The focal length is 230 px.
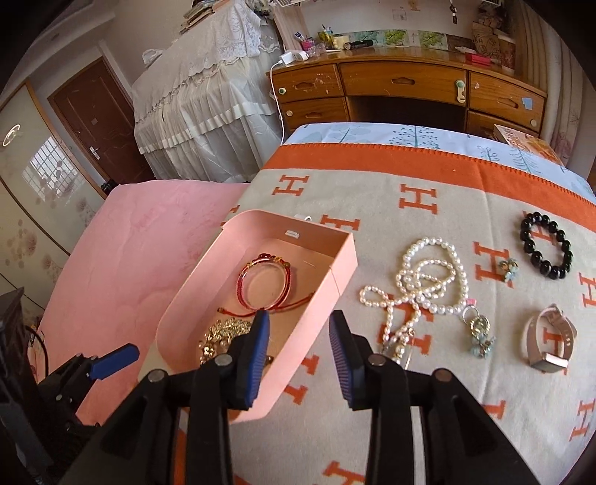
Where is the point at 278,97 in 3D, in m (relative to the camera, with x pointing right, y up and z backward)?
(-0.095, 0.738, -0.865)

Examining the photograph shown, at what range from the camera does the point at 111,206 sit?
104.3 centimetres

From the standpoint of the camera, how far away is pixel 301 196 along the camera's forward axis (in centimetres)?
29.2

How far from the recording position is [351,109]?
0.805 m

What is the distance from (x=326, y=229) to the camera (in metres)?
0.188

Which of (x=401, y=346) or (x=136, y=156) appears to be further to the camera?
(x=136, y=156)

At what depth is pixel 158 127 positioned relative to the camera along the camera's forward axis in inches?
48.39

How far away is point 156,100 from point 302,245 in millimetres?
1783

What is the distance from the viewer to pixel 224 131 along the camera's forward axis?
1077mm

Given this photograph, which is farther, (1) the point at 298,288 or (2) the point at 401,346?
(1) the point at 298,288

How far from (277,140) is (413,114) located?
699mm

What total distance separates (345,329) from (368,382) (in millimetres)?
31

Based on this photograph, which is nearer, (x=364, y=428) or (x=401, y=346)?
(x=364, y=428)

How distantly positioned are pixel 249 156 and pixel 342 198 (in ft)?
3.586

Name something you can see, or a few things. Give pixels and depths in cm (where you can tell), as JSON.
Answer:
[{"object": "blanket", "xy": [453, 357], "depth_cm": 13.8}, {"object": "red cord bracelet", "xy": [266, 282]}, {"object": "pink box", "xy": [209, 295], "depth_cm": 23.4}]

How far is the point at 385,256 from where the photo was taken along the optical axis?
0.209 meters

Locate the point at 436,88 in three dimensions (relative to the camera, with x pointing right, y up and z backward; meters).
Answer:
(0.489, 0.598, -0.533)

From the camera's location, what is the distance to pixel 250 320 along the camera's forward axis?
0.694ft
